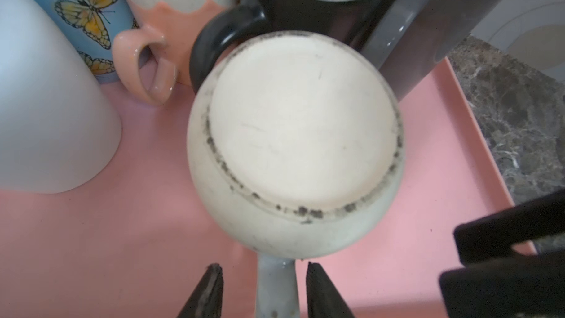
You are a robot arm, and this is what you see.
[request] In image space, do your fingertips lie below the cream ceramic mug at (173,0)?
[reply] Yes.
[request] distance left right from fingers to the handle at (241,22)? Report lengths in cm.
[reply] It's 1.0cm to the left.
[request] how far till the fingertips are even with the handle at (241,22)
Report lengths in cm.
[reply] Close to 5.7cm.
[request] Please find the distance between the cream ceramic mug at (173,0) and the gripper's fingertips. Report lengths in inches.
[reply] About 5.7in from the cream ceramic mug at (173,0).
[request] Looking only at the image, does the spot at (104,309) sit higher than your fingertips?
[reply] No.
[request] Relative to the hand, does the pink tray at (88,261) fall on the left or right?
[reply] Left, judging by the image.
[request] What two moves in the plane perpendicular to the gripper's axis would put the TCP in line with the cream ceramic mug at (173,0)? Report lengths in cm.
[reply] It's 5.0cm to the left and 10.9cm up in the gripper's frame.
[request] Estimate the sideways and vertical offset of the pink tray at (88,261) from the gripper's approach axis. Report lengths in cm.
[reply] To center the pink tray at (88,261) on the tool axis, the gripper moves 11.1cm to the left and 2.6cm down.
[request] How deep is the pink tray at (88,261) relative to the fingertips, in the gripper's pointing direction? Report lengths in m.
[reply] 0.030m.
